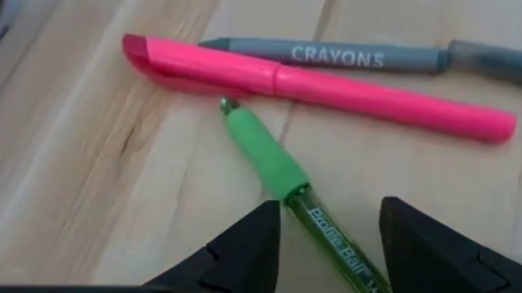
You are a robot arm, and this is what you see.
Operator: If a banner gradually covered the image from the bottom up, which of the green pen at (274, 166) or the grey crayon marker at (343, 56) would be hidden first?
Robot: The green pen.
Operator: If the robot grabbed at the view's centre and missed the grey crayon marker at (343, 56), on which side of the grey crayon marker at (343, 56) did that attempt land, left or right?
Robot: Left.
